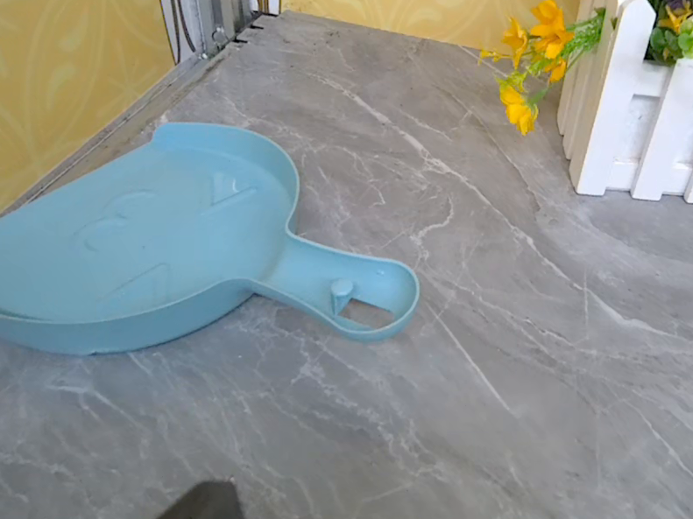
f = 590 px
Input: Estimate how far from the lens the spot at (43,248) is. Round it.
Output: 32 cm.
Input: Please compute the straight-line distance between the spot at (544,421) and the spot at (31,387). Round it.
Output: 19 cm.
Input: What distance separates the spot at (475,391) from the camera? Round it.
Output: 25 cm.
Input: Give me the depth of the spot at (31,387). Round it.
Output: 27 cm.
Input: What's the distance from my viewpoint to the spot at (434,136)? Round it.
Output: 38 cm.
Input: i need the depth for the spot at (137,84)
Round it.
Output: 50 cm.
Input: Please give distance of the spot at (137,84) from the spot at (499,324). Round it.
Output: 35 cm.
